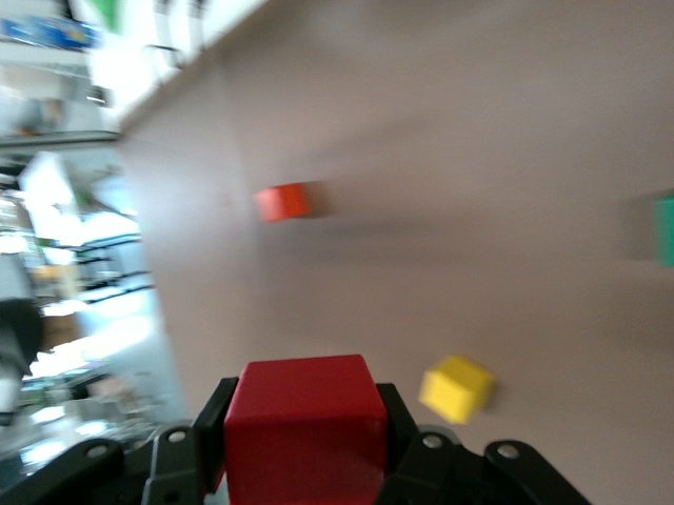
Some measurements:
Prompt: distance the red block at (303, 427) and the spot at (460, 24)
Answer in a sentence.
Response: I get 40.6cm.

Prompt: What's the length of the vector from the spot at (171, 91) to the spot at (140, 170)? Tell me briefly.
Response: Just about 36.1cm.

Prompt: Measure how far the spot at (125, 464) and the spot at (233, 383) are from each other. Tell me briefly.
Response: Roughly 4.7cm.

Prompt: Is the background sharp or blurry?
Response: The background is blurry.

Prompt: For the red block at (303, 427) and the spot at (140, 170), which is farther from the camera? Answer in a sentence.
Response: The spot at (140, 170) is more distant.

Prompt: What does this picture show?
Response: A black gripper holds a red block above a brownish table with a few other coloured blocks on it, and a cluttered room is blurred in the background.

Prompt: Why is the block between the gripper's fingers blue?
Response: The block between the gripper's fingers is red, not blue.

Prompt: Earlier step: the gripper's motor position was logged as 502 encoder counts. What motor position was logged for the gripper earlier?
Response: The logged motor position was 502 encoder counts.

